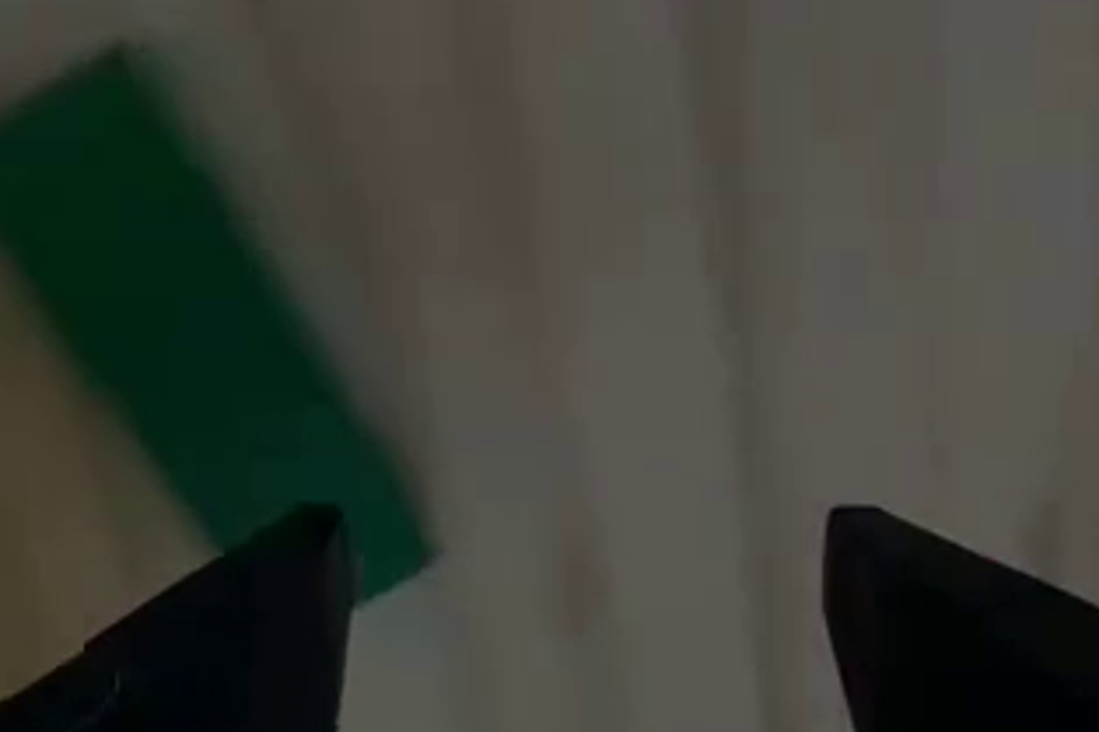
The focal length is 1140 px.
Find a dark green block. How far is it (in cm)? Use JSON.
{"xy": [180, 316], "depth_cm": 14.0}
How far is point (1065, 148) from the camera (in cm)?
16.8
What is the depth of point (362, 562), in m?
0.157
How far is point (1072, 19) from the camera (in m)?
0.163
